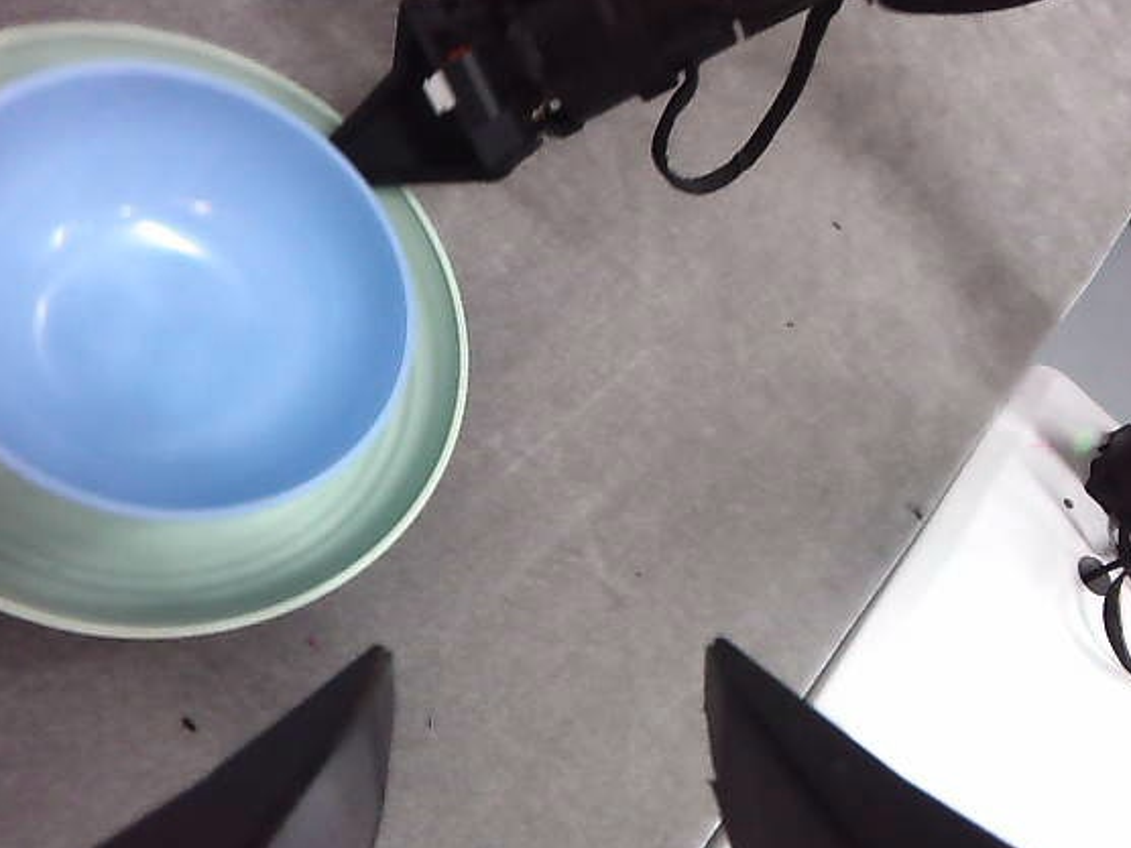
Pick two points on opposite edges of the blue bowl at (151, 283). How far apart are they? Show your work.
Physical size: about 13.0 cm
Opposite edges: (152, 66), (152, 515)
Apparent size = 515 - 66 = 449 px
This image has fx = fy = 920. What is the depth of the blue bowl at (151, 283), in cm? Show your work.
Distance from the camera = focal length * physical size / apparent size = 920 * 13.0 / 449 = 26.6 cm
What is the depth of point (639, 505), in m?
0.376
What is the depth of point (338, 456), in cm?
27.9
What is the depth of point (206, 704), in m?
0.286
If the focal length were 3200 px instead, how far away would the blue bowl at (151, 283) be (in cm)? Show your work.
Distance from the camera = focal length * physical size / apparent size = 3200 * 13.0 / 449 = 92.7 cm
